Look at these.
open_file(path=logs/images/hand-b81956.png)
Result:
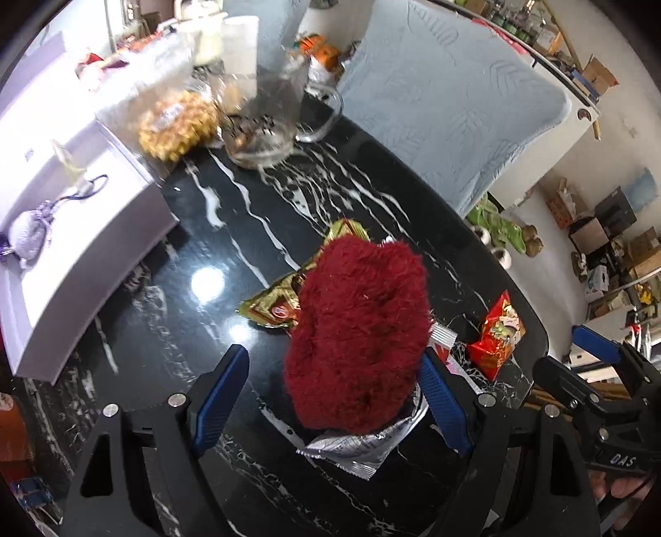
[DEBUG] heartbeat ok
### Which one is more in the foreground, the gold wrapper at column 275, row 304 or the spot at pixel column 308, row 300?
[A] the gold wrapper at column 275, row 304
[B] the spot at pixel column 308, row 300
[B] the spot at pixel column 308, row 300

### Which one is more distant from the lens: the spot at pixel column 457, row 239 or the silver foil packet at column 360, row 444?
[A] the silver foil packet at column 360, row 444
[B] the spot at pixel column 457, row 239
[B] the spot at pixel column 457, row 239

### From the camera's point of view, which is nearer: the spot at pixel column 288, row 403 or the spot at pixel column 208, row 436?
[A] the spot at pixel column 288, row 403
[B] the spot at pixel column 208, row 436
[B] the spot at pixel column 208, row 436

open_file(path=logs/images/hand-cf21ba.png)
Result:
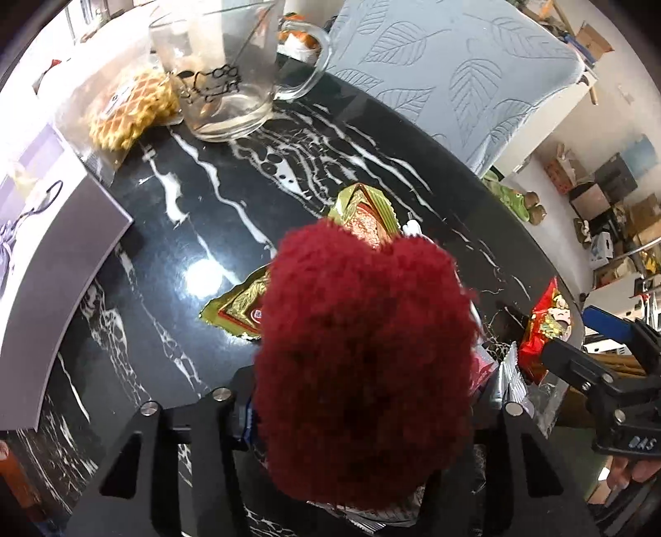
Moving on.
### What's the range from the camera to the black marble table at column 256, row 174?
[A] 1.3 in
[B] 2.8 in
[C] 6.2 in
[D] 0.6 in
[C] 6.2 in

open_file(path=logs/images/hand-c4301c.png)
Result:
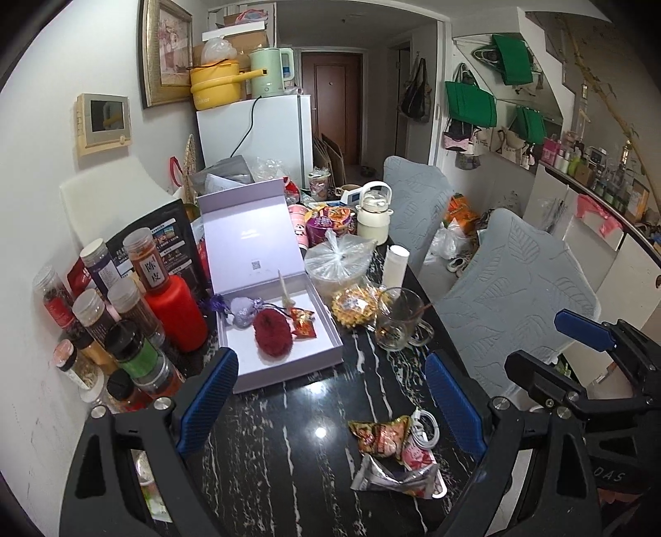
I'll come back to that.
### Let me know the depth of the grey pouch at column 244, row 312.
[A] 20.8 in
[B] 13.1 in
[A] 20.8 in

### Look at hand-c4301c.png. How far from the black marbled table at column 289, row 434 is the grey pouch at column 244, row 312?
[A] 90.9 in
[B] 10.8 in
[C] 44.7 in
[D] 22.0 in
[B] 10.8 in

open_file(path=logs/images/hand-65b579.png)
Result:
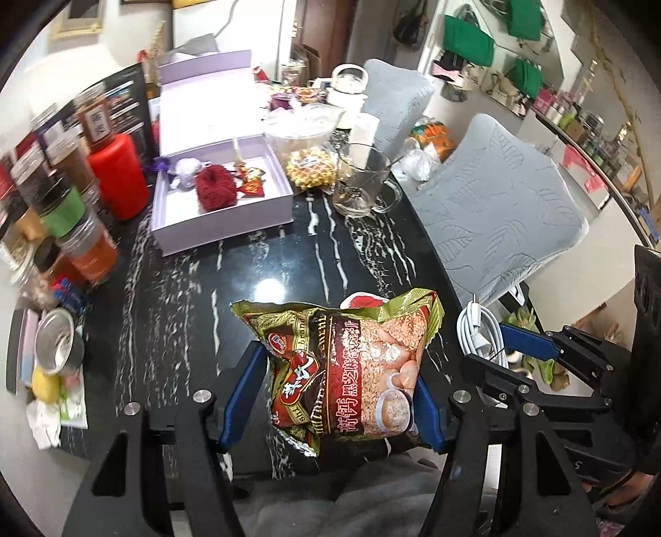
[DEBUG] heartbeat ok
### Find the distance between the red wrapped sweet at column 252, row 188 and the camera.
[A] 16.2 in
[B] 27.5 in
[A] 16.2 in

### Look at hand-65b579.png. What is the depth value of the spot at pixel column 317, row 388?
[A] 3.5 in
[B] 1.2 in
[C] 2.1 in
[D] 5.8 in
[A] 3.5 in

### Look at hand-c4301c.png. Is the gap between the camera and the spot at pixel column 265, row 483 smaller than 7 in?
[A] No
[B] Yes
[A] No

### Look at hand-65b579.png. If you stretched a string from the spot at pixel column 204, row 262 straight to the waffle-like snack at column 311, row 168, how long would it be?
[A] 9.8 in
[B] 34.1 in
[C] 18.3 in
[A] 9.8 in

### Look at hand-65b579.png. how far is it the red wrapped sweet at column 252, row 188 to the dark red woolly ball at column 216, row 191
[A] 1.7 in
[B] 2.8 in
[B] 2.8 in

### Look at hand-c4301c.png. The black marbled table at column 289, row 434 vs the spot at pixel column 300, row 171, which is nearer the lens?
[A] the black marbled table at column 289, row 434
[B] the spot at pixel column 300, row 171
[A] the black marbled table at column 289, row 434

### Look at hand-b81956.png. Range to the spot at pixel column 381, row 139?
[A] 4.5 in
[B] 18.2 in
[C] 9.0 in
[B] 18.2 in

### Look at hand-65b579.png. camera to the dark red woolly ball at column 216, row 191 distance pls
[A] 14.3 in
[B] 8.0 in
[A] 14.3 in

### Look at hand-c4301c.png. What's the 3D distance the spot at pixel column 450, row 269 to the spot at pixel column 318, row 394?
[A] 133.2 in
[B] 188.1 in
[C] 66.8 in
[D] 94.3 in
[C] 66.8 in

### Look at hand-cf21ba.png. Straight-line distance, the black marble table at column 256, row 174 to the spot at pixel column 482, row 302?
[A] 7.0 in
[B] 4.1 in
[A] 7.0 in

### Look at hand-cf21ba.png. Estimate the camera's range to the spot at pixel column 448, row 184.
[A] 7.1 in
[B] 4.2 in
[A] 7.1 in

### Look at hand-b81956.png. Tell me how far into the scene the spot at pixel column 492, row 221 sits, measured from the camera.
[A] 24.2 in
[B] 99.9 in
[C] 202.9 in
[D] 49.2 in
[D] 49.2 in

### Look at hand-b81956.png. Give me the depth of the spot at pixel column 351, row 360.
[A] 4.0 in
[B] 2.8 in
[A] 4.0 in

